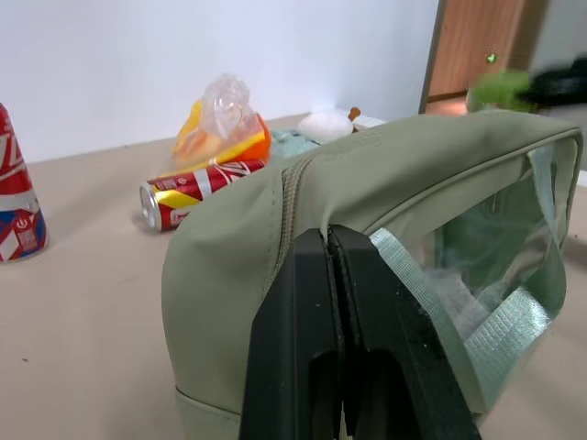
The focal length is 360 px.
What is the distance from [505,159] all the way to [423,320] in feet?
0.353

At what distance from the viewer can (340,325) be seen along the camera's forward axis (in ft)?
0.208

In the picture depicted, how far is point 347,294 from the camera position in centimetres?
6.9

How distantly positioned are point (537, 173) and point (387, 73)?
3.240ft

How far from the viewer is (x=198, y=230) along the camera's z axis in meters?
0.121

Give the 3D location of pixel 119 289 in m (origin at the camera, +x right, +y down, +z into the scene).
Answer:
(-0.146, 0.058, 0.304)

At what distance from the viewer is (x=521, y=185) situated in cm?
16.4

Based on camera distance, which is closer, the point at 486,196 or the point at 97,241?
the point at 486,196

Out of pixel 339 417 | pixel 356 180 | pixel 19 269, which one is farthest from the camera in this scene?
pixel 19 269

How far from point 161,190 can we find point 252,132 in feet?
0.458

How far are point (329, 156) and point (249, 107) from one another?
327 mm

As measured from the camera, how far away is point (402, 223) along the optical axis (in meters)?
0.121

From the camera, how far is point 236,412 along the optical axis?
124mm

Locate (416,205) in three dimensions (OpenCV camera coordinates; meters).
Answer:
(0.042, -0.005, 0.125)

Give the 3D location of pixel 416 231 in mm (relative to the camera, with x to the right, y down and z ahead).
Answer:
(43, 4, 126)

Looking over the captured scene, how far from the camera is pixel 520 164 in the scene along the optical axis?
149mm

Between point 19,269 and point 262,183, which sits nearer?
point 262,183

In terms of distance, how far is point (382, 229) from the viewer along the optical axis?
0.114 metres

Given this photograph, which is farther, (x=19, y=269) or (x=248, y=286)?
(x=19, y=269)

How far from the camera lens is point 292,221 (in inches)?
4.44

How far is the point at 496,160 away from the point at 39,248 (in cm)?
38.1

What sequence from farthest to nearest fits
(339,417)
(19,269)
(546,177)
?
1. (19,269)
2. (546,177)
3. (339,417)
